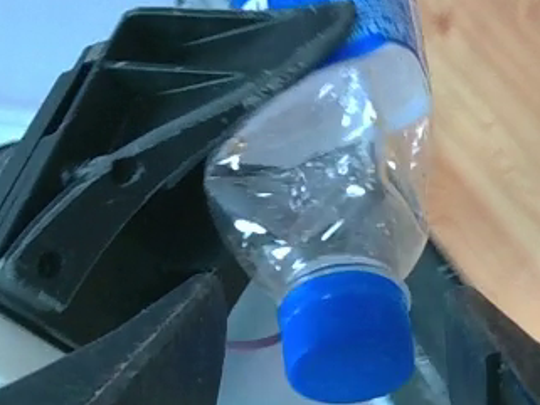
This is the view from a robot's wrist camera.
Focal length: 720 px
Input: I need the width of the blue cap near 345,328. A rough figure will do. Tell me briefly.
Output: roughly 28 mm
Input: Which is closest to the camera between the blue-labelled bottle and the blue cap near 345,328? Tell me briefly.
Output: The blue cap.
